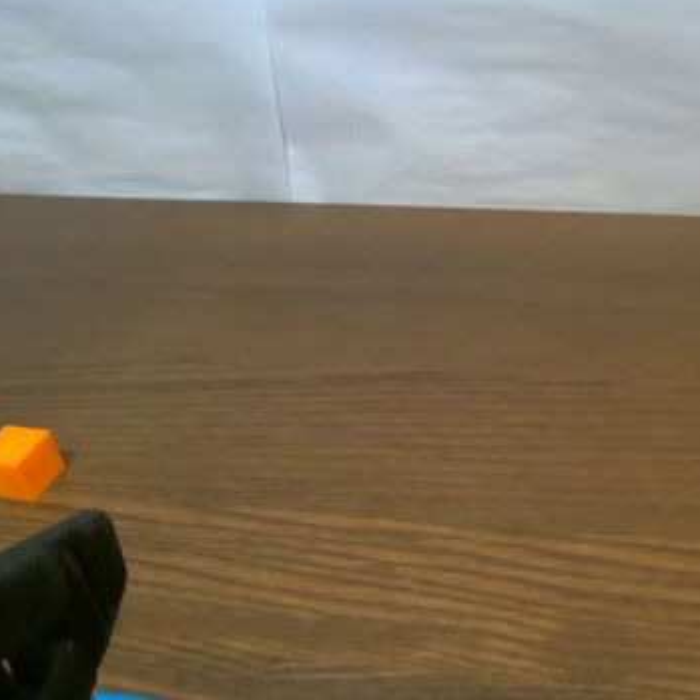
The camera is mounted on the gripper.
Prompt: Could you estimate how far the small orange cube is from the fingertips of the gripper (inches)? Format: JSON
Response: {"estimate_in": 12.1}

